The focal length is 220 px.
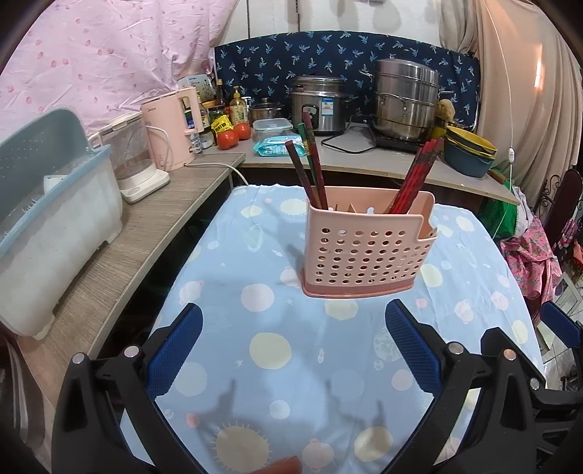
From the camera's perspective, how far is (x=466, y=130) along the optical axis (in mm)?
774

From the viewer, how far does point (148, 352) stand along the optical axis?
0.210 ft

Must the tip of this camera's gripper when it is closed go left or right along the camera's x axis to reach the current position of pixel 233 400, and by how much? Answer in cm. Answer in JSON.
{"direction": "left", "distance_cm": 6.8}

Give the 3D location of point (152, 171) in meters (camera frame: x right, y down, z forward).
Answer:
(-0.389, -0.182, 0.517)

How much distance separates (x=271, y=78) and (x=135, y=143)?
0.835 metres

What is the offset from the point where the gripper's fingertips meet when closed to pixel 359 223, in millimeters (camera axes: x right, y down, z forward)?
(73, -49, 104)

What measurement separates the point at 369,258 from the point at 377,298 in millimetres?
85

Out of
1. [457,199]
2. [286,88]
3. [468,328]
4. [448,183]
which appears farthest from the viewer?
[286,88]

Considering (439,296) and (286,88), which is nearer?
(439,296)

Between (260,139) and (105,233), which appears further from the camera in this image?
(260,139)

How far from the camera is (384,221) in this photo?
0.232 m

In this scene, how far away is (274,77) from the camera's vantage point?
0.970m

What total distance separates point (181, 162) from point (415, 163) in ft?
2.075

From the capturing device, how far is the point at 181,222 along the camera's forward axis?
40.6 cm

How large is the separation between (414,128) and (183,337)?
916mm

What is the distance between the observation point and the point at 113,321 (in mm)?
235

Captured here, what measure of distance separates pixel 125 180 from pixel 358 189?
0.567 m

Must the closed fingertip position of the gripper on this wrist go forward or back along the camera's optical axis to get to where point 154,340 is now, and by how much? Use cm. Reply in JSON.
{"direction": "back", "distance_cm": 5.9}

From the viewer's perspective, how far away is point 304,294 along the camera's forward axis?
0.321 metres

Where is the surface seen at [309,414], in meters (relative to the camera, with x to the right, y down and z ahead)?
(0.020, 0.200, 0.194)

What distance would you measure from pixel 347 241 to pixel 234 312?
181 mm

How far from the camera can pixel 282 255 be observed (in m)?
0.379

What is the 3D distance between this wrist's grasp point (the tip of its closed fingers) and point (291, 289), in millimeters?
201

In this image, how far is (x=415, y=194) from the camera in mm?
249

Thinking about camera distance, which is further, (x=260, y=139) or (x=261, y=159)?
(x=260, y=139)

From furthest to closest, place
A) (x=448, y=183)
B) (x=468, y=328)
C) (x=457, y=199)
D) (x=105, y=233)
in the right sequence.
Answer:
(x=457, y=199) > (x=448, y=183) > (x=105, y=233) > (x=468, y=328)

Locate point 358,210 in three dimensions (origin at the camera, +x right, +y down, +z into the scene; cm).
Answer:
(9.2, -3.5, 29.8)
